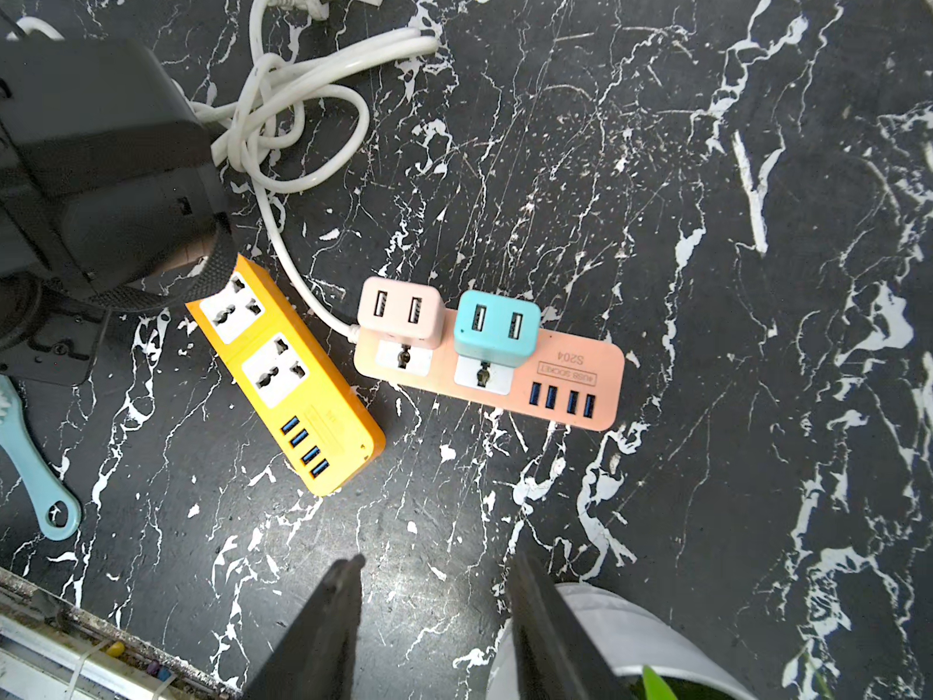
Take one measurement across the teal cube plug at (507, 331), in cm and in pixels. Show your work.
Actual span ≈ 4.0 cm
Opposite edges: (455, 321), (537, 337)
Span in the image = √((537 − 455)² + (337 − 321)²) = 84 px
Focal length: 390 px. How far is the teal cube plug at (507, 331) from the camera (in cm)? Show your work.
Distance from the camera = focal length × actual span / span in the image = 390 × 4.0 / 84 = 18.6 cm
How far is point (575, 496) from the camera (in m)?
0.252
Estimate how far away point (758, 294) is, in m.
0.254
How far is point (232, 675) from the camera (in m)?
0.260
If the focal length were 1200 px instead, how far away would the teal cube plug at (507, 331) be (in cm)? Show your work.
Distance from the camera = focal length × actual span / span in the image = 1200 × 4.0 / 84 = 57.1 cm
